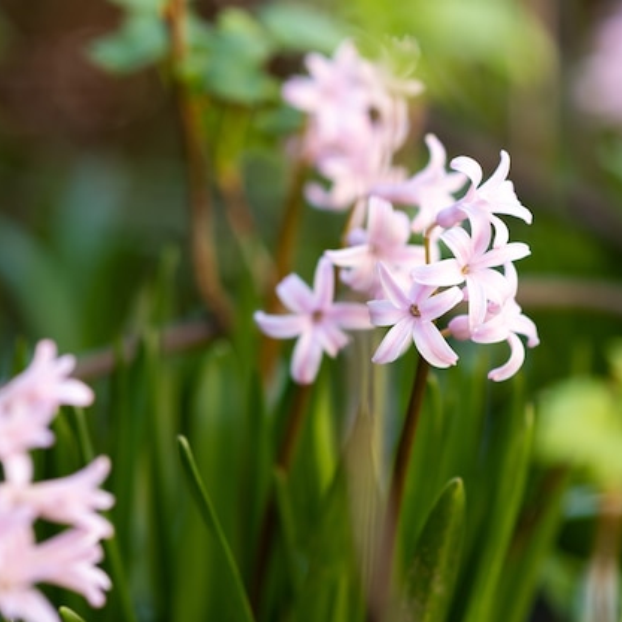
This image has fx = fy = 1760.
**Please verify whether the lens is less than 30 centimeters from the surface at (44, 460). Write 1 for yes and 0 for no.**
0

**Could you estimate how far the brown stem located at (273, 495) is from the camera?**
55.2 centimeters

**Which is farther from the spot the photo was taken from, the out-of-focus pink flower located at (349, 124) or the surface at (14, 421)?**
the out-of-focus pink flower located at (349, 124)

**How far does the pink hyacinth flower located at (312, 319) lie from the point of view of this shot?**
49.8 centimeters

